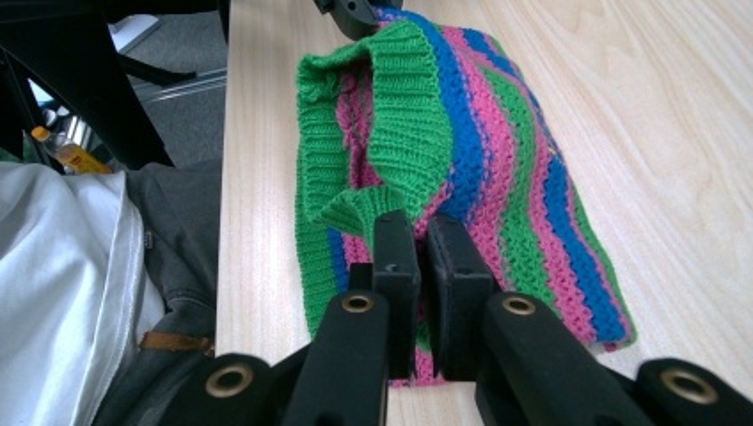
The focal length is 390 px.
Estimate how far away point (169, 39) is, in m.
1.396
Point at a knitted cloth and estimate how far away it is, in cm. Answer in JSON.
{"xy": [427, 141], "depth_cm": 10.0}
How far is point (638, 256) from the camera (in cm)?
17.5
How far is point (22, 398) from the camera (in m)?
0.219
